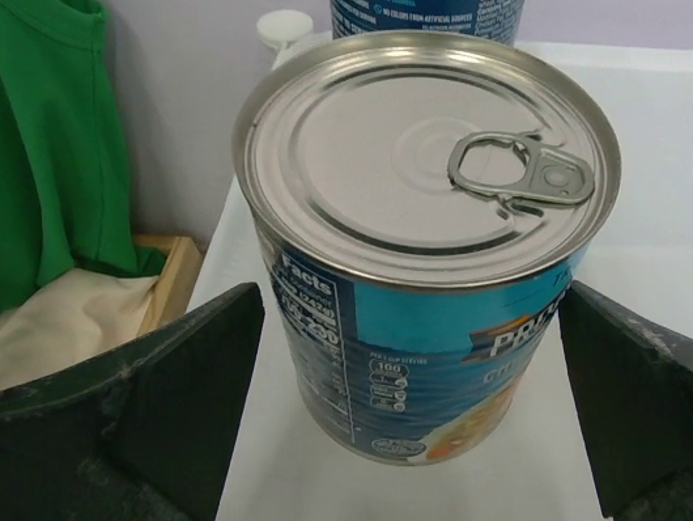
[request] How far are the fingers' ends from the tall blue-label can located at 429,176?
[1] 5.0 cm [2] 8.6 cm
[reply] 1
